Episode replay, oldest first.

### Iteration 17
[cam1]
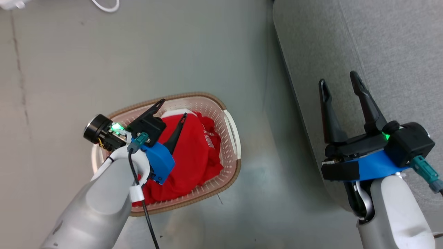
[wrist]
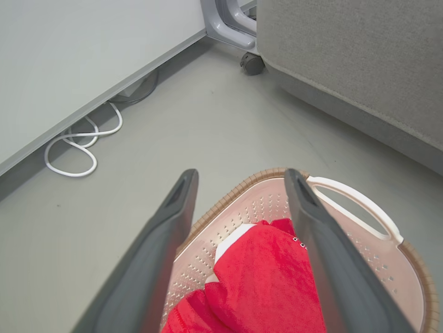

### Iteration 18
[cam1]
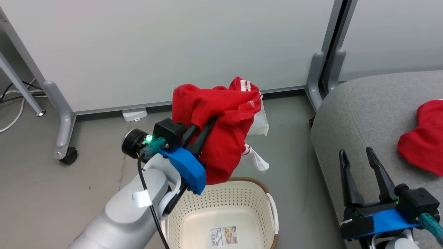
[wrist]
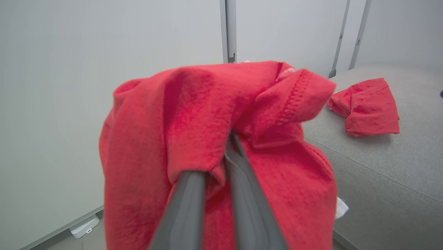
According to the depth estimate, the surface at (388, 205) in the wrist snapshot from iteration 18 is 0.33 m from the camera.
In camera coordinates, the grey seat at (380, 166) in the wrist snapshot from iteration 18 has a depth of 0.35 m.
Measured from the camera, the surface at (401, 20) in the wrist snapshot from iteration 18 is 1.00 m away.
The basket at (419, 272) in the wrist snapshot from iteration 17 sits 0.20 m from the camera.
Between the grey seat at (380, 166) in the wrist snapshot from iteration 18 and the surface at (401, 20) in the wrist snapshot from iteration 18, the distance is 1.26 m.
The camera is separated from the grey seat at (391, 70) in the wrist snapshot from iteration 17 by 0.27 m.
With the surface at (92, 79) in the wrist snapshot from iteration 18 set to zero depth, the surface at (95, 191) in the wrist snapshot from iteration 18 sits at 0.12 m.
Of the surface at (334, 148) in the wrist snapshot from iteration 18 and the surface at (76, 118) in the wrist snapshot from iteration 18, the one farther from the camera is the surface at (76, 118) in the wrist snapshot from iteration 18.
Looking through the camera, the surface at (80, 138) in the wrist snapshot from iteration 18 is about 0.52 m away.
